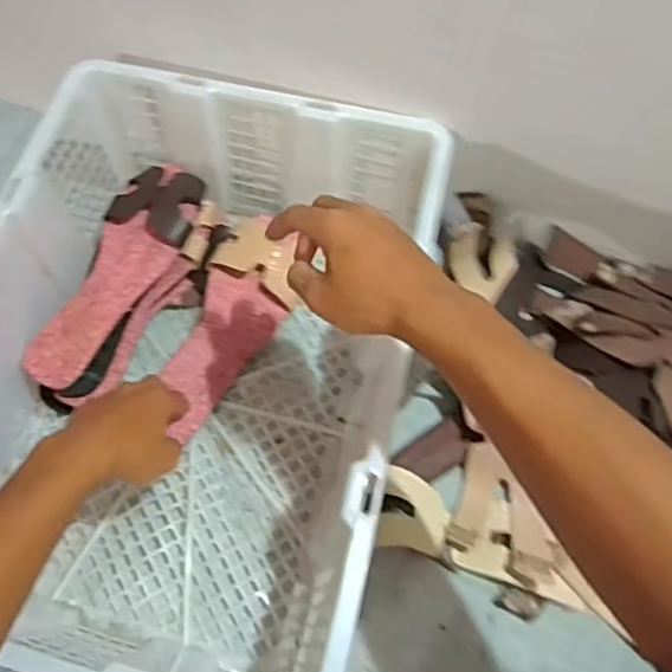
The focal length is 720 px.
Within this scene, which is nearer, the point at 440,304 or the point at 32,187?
the point at 440,304

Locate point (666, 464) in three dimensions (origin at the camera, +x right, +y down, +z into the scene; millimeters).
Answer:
(147, 56, 347)

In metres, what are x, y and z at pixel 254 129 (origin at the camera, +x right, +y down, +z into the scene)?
(-0.079, -0.201, 0.683)

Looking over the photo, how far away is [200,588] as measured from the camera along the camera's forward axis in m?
0.603

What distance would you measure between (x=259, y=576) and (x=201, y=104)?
41.0 cm

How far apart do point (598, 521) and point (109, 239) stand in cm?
48.3

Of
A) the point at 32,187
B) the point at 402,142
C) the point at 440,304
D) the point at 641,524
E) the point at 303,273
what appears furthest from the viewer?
the point at 402,142

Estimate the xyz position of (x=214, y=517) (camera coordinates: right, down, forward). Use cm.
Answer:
(-10.6, 15.5, 62.7)

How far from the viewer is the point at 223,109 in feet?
2.057

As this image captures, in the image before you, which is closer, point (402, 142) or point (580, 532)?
point (580, 532)

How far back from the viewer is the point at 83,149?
651 mm

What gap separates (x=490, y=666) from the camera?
23.61 inches

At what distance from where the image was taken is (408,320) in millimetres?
416

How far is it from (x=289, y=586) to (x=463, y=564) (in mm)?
143

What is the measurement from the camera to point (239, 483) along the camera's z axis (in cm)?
64.1

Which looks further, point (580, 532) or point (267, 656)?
point (267, 656)

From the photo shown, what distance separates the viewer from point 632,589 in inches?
13.32

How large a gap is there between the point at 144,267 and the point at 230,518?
0.236 metres

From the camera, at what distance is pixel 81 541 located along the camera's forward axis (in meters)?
0.607

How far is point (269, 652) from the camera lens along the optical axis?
23.17 inches

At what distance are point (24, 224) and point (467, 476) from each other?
0.435 meters

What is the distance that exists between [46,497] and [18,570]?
45 millimetres

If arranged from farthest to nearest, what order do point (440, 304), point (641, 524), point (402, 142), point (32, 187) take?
point (402, 142), point (32, 187), point (440, 304), point (641, 524)
